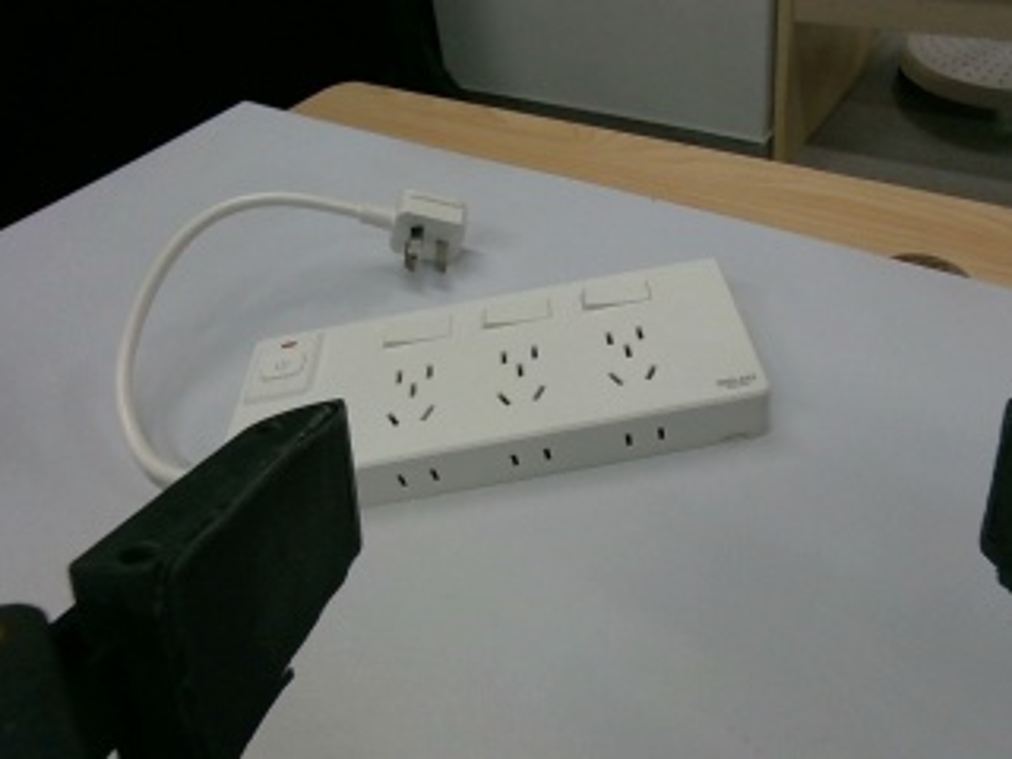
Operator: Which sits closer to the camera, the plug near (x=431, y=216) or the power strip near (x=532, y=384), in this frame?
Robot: The power strip
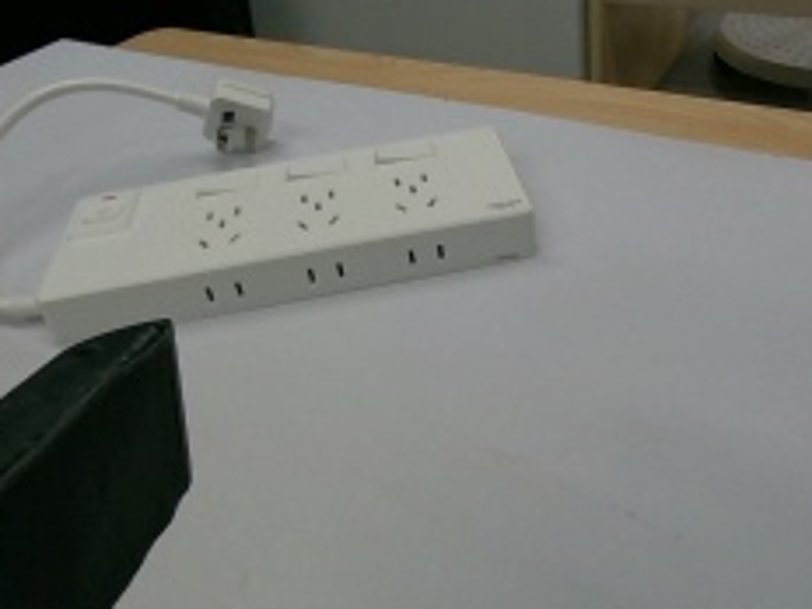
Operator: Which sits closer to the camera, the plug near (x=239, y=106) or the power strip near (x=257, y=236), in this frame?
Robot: The power strip
